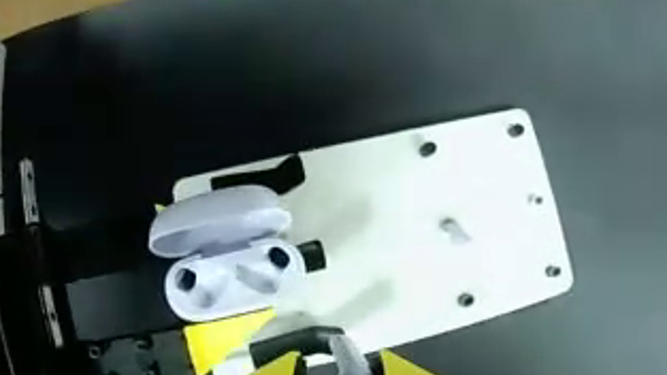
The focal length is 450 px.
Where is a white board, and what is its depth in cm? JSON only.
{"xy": [444, 241], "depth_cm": 34.2}
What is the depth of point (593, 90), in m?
0.385
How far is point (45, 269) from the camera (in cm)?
14.4
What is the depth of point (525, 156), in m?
0.359
